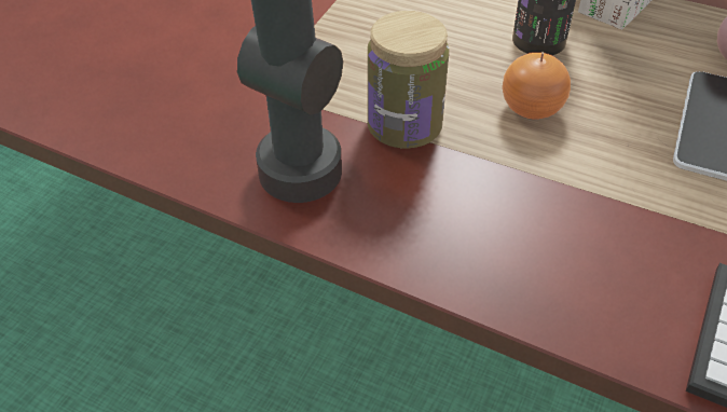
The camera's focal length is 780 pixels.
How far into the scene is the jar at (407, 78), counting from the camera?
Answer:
0.704 meters.
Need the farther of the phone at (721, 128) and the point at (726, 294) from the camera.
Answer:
The phone at (721, 128).
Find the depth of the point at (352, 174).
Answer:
0.754 meters.
